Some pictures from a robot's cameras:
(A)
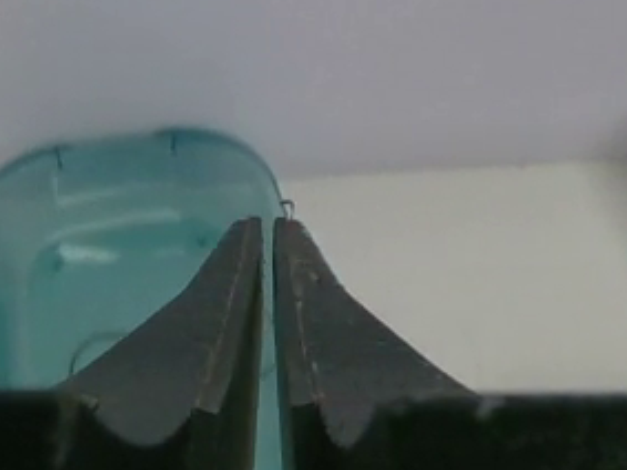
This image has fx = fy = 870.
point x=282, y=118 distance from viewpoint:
76.2 centimeters.
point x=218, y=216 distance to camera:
77.5 centimeters.
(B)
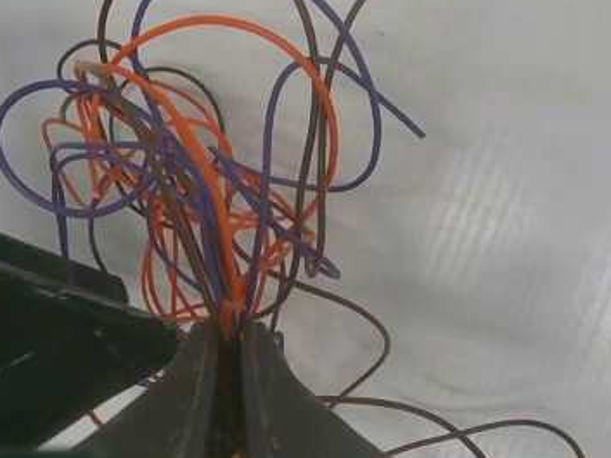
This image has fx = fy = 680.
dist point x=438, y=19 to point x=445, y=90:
2.5 centimeters.
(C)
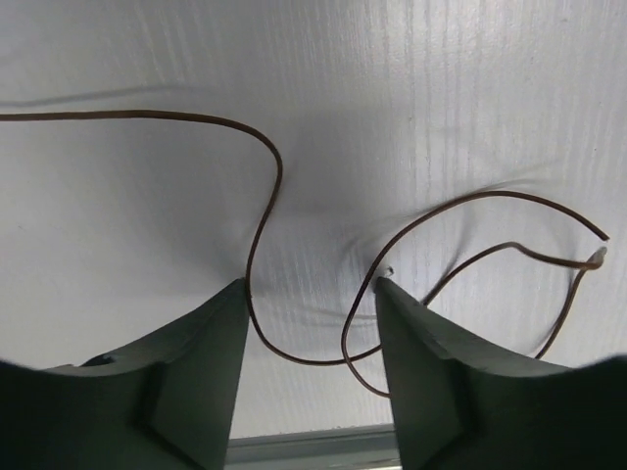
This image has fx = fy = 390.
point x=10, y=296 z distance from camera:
15.0 centimeters.
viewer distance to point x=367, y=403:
18.7 centimeters.
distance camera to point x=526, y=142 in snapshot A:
84.5 centimeters.
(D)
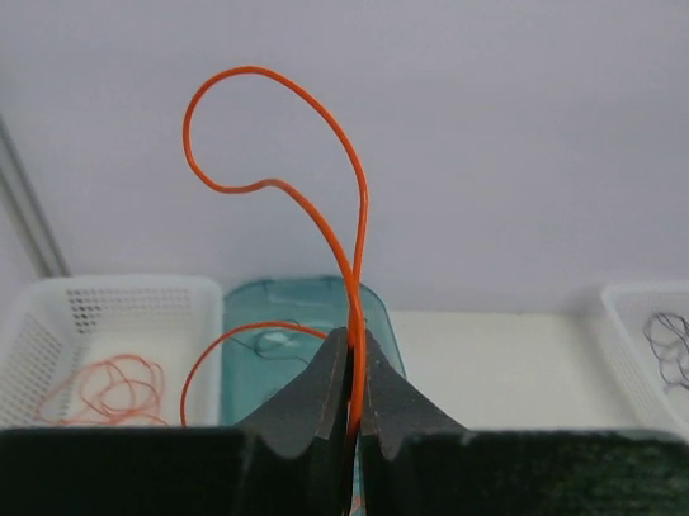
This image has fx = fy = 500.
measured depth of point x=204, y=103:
55.0 centimeters.
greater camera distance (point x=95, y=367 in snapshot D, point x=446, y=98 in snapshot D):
Point x=95, y=367 in snapshot D.
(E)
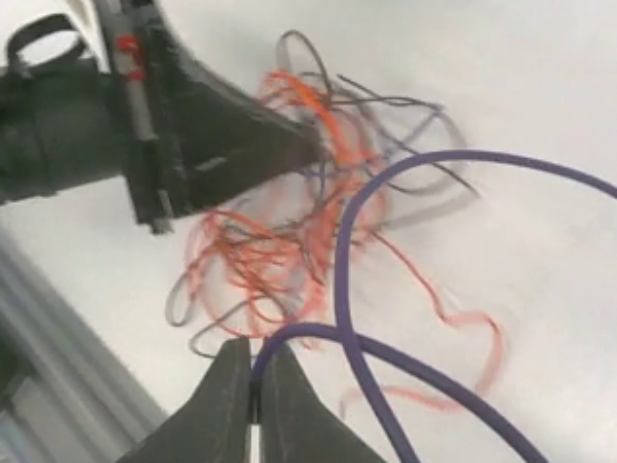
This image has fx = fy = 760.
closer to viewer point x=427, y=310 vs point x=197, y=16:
Point x=427, y=310.
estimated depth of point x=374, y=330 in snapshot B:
24.7 centimeters.
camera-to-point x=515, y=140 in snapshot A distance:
84.2 centimeters.
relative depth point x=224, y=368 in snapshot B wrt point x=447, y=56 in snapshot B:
-11.5 centimeters.
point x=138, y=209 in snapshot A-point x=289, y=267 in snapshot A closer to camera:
Point x=289, y=267 in snapshot A.
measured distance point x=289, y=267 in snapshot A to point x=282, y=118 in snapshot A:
65.1 centimeters.
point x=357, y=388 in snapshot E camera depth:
42.4 centimeters.
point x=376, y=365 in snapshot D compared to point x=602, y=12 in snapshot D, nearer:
Point x=376, y=365 in snapshot D.
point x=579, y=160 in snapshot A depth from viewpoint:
88.3 centimeters.
